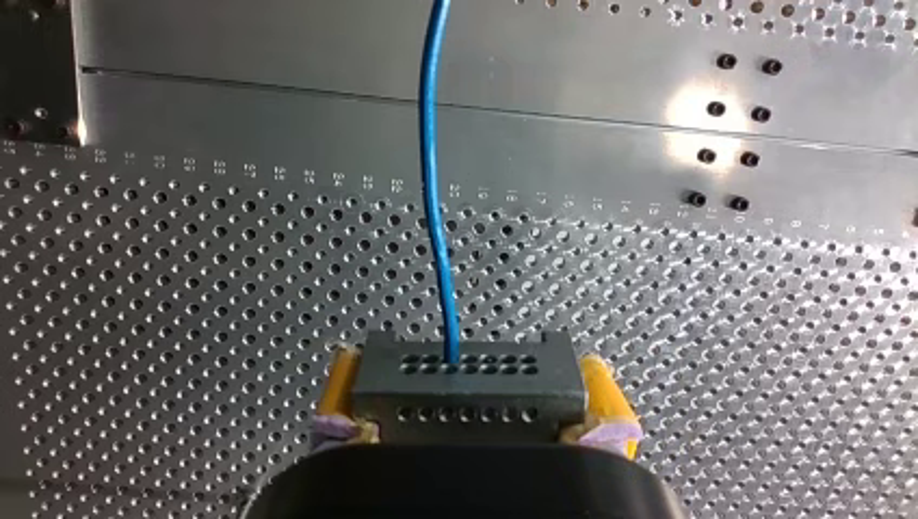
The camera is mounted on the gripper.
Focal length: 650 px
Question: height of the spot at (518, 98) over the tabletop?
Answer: 0 mm

